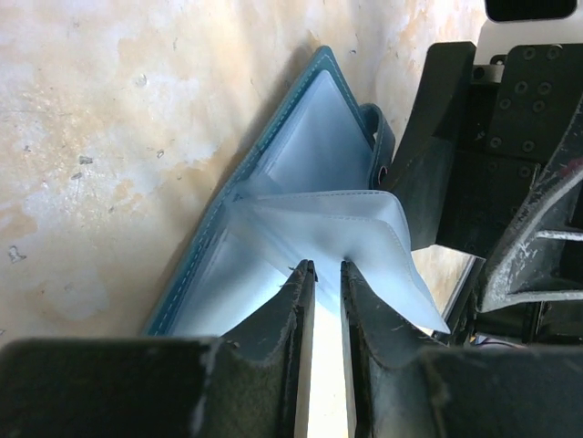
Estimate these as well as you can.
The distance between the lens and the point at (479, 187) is 7.2 inches.
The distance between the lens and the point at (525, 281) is 5.0 inches.
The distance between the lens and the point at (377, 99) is 9.1 inches.
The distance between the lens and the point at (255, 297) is 6.3 inches.
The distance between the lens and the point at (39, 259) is 4.1 inches.
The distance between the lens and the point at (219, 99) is 5.6 inches.
